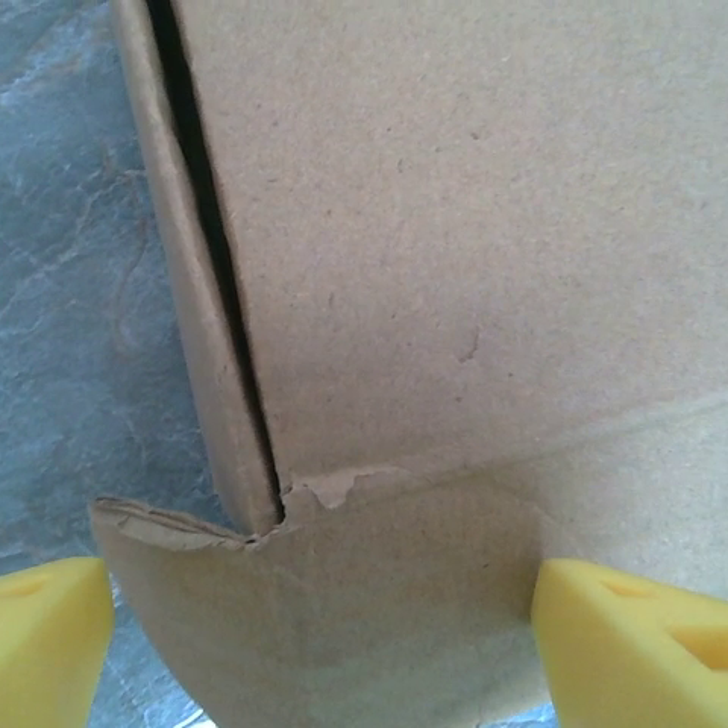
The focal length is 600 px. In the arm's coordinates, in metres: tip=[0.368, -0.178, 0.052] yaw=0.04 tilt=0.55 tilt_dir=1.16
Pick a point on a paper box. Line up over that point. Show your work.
Paper box: at (473, 228)
Where the gripper would land: (321, 586)
Error right in the image ~ 0.022 m
Error up in the image ~ 0.055 m
Image right, in the arm's axes = (cos(yaw), sin(yaw)) = (cos(0.04), sin(0.04)) = (0.999, 0.040)
Image up, in the arm's axes = (-sin(yaw), cos(yaw)) = (-0.040, 0.999)
Move = error right * image right + error up * image up = 0.022 * (0.999, 0.040) + 0.055 * (-0.040, 0.999) = (0.020, 0.056) m
Goal = tip + move = (0.368, -0.178) + (0.020, 0.056) = (0.388, -0.122) m
Length of the move = sqrt(0.020**2 + 0.056**2) = 0.059 m
Lined up before the move (within 0.02 m)? 0.059 >= 0.02, so no
